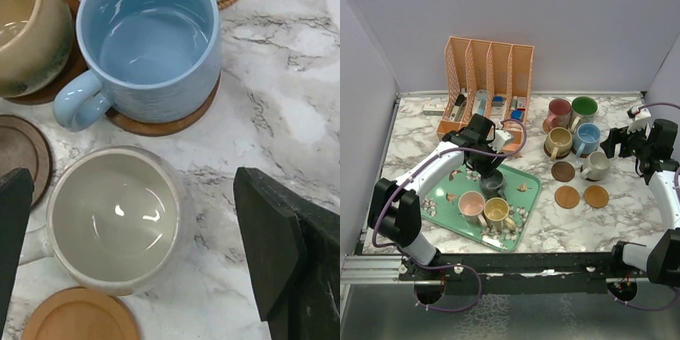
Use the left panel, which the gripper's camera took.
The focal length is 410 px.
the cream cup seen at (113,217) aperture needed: 7.8 cm.
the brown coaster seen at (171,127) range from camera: 33.2 cm.
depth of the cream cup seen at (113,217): 31.4 cm.
